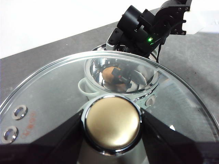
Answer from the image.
deeper object, pixel (85,9) vs the potato located at (109,73): Pixel (85,9).
the potato located at (109,73)–pixel (69,14) distance: 25 in.
pixel (45,55) depth (from camera): 28 in.
camera depth of pixel (69,14): 29 in.
